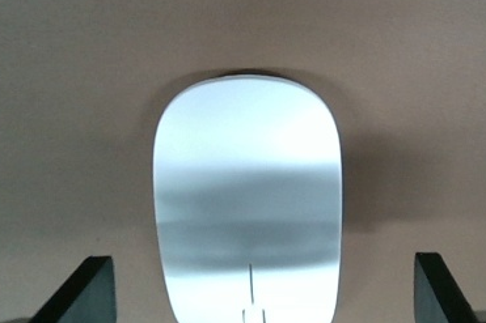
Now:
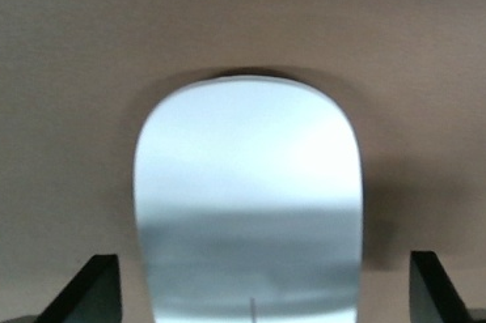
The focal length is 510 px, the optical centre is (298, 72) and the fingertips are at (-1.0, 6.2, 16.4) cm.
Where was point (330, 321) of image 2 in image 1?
[317, 281]
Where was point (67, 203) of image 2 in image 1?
[91, 183]
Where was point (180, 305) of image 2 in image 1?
[188, 266]
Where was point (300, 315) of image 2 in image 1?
[291, 273]
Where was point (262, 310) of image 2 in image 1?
[259, 273]
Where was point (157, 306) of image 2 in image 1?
[169, 271]
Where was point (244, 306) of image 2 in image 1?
[243, 269]
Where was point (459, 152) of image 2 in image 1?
[424, 140]
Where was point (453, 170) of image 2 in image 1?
[420, 157]
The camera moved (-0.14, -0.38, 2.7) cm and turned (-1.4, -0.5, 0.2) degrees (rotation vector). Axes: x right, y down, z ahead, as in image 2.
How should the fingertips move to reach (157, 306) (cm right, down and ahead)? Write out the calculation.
In image 1: (169, 271)
Lens distortion: small
Without the rotation = (169, 271) rotated by (1.4, 0.5, -0.2) degrees = (176, 257)
Disparity in y = 257 − 306 = -49 px
Pixels from centre = 257 − 72 = 185 px
Depth = (focal length × move down − pixels from centre × move ahead) / disparity = (510 × (-0.38) − 185 × 2.7) / (-49) = (-193.8 − 499.5) / (-49) = -693.3 / (-49) = 14.1 cm
Right of the camera = (x − centre x) × depth / focal length = (157 − 298) × 14.1 / 510 = -3.9 cm
Down from the camera = (y − centre y) × depth / focal length = (306 − 72) × 14.1 / 510 = 6.5 cm
Offset = (right, down, depth) − fingertips = (-3.9, 6.5, 14.1) − (-1.0, 6.2, 16.4) = (-2.9, 0.3, -2.3) cm
Between the fingers? maybe
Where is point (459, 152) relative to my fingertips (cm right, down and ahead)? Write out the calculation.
In image 1: (424, 140)
Lens distortion: small
Without the rotation = (424, 140) rotated by (1.4, 0.5, -0.2) degrees = (429, 127)
Disparity in x = 429 − 459 = -30 px
Pixels from centre = 429 − 298 = 131 px
Depth = (focal length × move right − pixels from centre × move ahead) / disparity = (510 × (-0.14) − 131 × 2.7) / (-30) = (-71.4 − 353.7) / (-30) = -425.1 / (-30) = 14.2 cm
Right of the camera = (x − centre x) × depth / focal length = (459 − 298) × 14.2 / 510 = 4.5 cm
Down from the camera = (y − centre y) × depth / focal length = (152 − 72) × 14.2 / 510 = 2.2 cm
Offset = (right, down, depth) − fingertips = (4.5, 2.2, 14.2) − (-1.0, 6.2, 16.4) = (5.5, -4.0, -2.2) cm
Between the fingers? no
